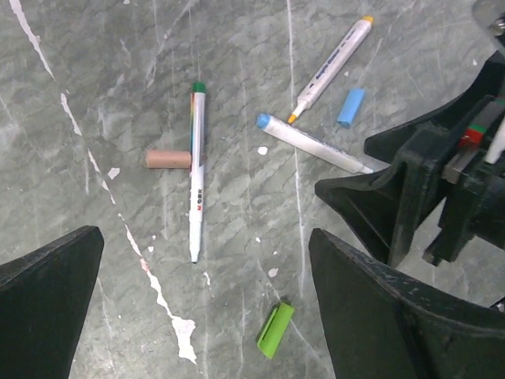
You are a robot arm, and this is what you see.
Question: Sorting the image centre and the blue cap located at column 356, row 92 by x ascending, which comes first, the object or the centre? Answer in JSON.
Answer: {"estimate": "the centre"}

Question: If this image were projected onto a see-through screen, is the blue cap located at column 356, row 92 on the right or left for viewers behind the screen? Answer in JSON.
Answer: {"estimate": "left"}

